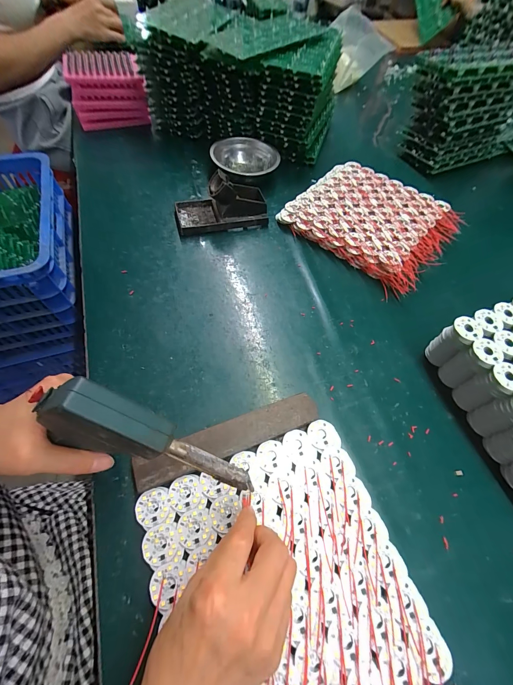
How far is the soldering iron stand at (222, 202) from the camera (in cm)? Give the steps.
Endpoints: (174, 204), (266, 204)
Actual span ≈ 15.1 cm
Span in the image = 266 - 174 = 92 px
Focal length ≈ 290 px
Depth = focal length × actual span / span in the image = 290 × 15.1 / 92 = 47.6 cm
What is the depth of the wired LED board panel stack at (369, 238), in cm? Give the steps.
Endpoints: (318, 180), (435, 263)
Actual span ≈ 25.3 cm
Span in the image = √((435 - 318)² + (263 - 180)²) = 143 px
Depth = focal length × actual span / span in the image = 290 × 25.3 / 143 = 51.3 cm
